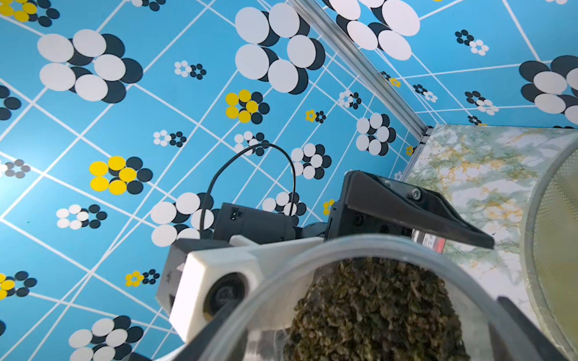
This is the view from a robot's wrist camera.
**So how far away from us is point column 241, row 269 in this picture?**
Roughly 14.7 cm

**distance from point column 241, row 269 to point column 178, row 109?**
Roughly 64.5 cm

**For the log: distance between point column 57, row 71 and point column 487, row 352?**
Roughly 79.4 cm

**What distance is point column 306, row 51 from the camera at?**
Roughly 77.3 cm

**What depth does the camera see point column 487, row 352 at?**
Roughly 8.2 cm

**How far away does point column 57, row 71 sit from the point where this was shot?**
Roughly 65.7 cm

